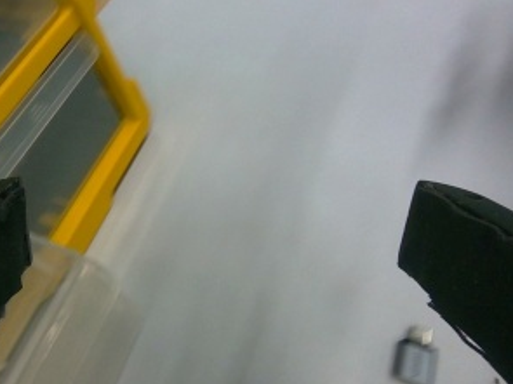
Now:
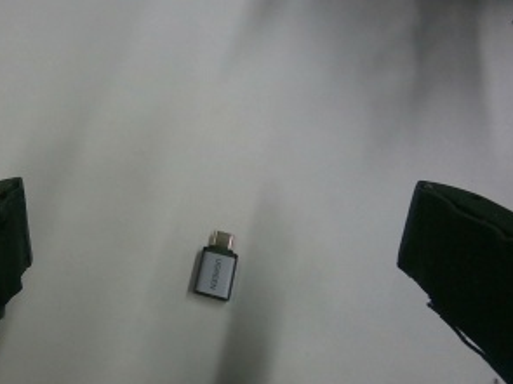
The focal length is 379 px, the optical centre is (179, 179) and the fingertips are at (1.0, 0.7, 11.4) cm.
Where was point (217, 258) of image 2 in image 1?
[413, 351]
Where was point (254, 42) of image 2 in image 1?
[438, 145]
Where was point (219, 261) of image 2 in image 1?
[416, 354]
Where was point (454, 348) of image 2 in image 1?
out of view
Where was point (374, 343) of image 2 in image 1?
out of view
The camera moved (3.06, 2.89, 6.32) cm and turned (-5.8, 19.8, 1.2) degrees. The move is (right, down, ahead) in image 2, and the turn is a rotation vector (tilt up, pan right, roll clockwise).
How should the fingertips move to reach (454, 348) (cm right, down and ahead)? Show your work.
In image 1: out of view, so can't triangulate
Depth ~ 14.4 cm
Right of the camera ~ 10.6 cm
Down from the camera ~ 6.5 cm
From the fingertips = (right, down, depth) - fingertips = (10.6, 6.5, 14.4) - (1.0, 0.7, 11.4) = (9.6, 5.8, 3.0) cm
Would the fingertips close on that exact spot? no
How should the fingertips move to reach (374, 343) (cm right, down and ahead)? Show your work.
In image 1: out of view, so can't triangulate
Depth ~ 14.4 cm
Right of the camera = (x - centre x) * depth / focal length = (374 - 179) * 14.4 / 379 = 7.4 cm
Down from the camera = (y - centre y) * depth / focal length = (343 - 179) * 14.4 / 379 = 6.2 cm
From the fingertips = (right, down, depth) - fingertips = (7.4, 6.2, 14.4) - (1.0, 0.7, 11.4) = (6.4, 5.5, 3.0) cm
Would the fingertips close on that exact spot? no
